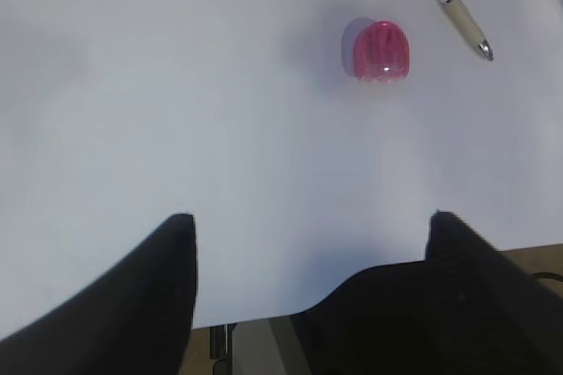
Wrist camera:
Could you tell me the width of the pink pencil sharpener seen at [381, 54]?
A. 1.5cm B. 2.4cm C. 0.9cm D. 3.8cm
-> D. 3.8cm
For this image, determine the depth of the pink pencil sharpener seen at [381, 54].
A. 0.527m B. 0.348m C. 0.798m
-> B. 0.348m
